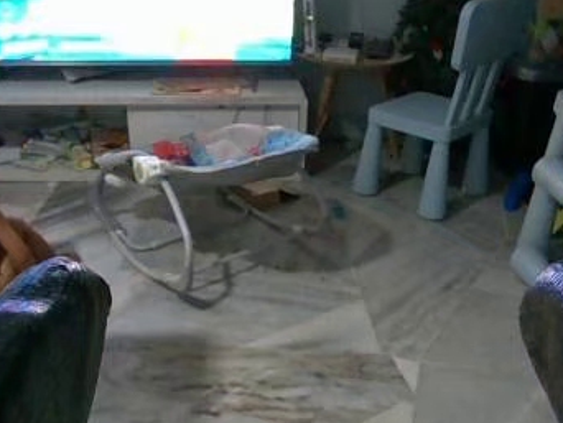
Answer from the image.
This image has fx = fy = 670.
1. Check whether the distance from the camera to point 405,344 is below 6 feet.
Yes
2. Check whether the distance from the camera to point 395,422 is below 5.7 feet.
Yes
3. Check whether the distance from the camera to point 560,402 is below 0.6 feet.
Yes
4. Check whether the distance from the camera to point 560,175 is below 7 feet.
Yes
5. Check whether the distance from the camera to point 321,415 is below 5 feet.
Yes
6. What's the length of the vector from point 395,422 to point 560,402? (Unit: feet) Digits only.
4.0
